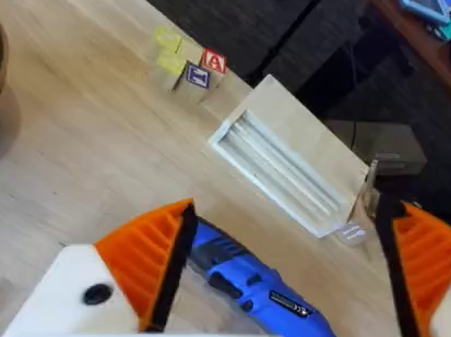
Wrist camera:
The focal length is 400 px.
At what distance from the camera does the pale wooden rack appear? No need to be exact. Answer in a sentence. Judging by eye, the pale wooden rack is 48 cm from the camera.
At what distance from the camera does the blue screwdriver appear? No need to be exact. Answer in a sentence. Judging by eye, the blue screwdriver is 38 cm from the camera.
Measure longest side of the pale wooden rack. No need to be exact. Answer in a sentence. The maximum extent of the pale wooden rack is roughly 19 cm.
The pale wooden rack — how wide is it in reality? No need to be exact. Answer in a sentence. A grasp on the pale wooden rack requires a jaw opening of about 12 cm.
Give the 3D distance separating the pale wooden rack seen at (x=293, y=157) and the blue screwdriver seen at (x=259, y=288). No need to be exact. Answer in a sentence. The direct distance between the pale wooden rack and the blue screwdriver works out to 17 cm.
